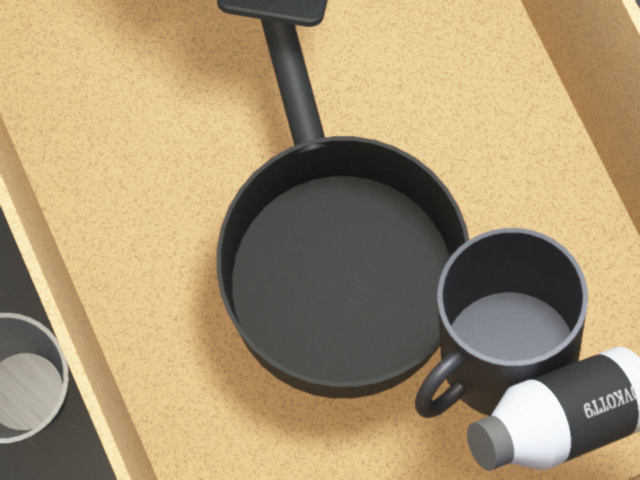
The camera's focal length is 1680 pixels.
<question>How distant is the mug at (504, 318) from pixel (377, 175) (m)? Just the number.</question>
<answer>0.16</answer>
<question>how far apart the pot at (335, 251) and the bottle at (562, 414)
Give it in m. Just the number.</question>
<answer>0.28</answer>
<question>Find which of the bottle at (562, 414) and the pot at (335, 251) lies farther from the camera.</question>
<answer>pot</answer>
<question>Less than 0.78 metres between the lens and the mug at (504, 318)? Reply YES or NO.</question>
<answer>NO</answer>
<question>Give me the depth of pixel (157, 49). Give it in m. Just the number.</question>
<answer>1.24</answer>
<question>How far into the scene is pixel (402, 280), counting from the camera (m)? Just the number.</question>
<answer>1.20</answer>
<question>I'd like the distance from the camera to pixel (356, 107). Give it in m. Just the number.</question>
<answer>1.23</answer>
